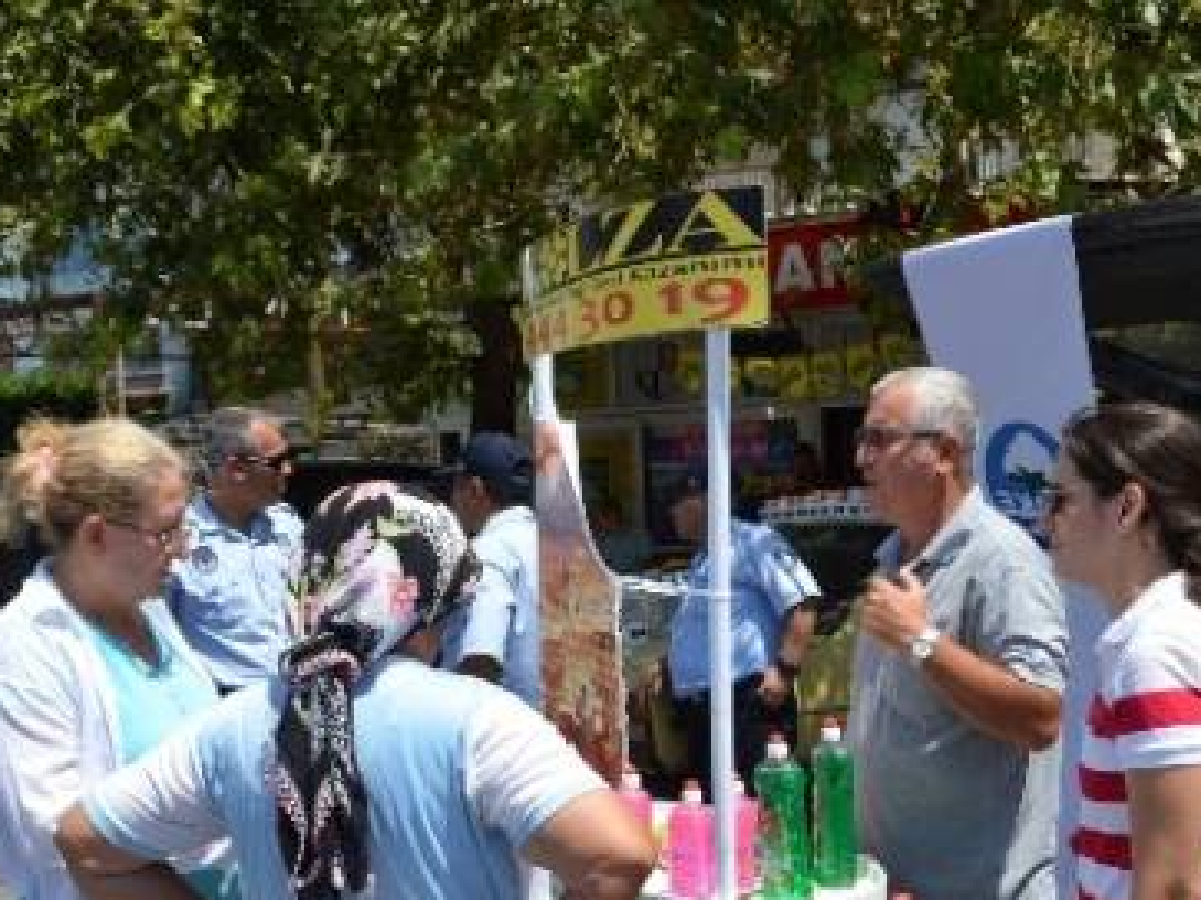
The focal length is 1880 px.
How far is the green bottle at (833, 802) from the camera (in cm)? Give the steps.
Endpoints: (834, 717), (837, 888)
Real span ≈ 30.9 cm
Span in pixels = √((837 − 834)² + (888 − 717)²) = 171 px
Depth = focal length × real span / span in pixels = 1880 × 30.9 / 171 = 339.7 cm
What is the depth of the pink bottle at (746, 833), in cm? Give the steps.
Endpoints: (746, 785), (740, 896)
Real span ≈ 20.8 cm
Span in pixels = √((746 − 740)² + (896 − 785)²) = 111 px
Depth = focal length × real span / span in pixels = 1880 × 20.8 / 111 = 352.3 cm
